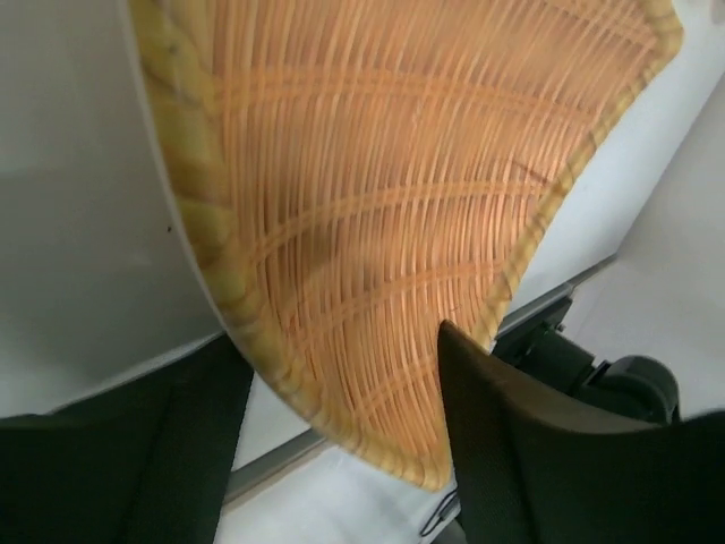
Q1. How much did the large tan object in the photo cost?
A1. The photo can't show what it cost, so I can't tell.

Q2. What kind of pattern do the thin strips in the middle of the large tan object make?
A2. They form closely spaced, nearly parallel lines crossed by several curved bands.

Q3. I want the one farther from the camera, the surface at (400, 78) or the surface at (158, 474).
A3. The surface at (400, 78)

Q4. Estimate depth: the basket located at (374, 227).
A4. 167 mm

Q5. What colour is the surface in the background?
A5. White or pale grey

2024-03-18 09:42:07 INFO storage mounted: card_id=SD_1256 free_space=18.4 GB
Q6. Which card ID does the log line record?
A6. The log line records the card ID SD_1256.

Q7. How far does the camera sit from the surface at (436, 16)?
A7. 137 mm

